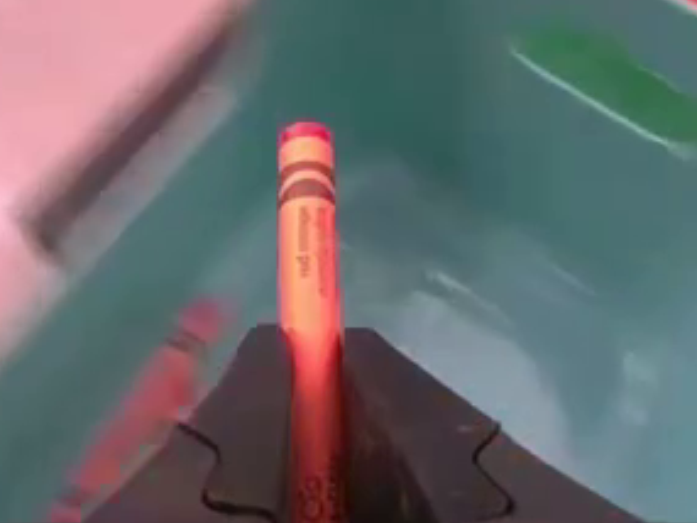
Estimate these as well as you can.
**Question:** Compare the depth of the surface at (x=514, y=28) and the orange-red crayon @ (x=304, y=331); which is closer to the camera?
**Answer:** The orange-red crayon @ (x=304, y=331)

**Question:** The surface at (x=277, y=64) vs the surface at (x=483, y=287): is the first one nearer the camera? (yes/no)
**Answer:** Yes

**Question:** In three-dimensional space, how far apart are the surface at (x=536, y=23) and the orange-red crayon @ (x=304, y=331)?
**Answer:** 15.1cm

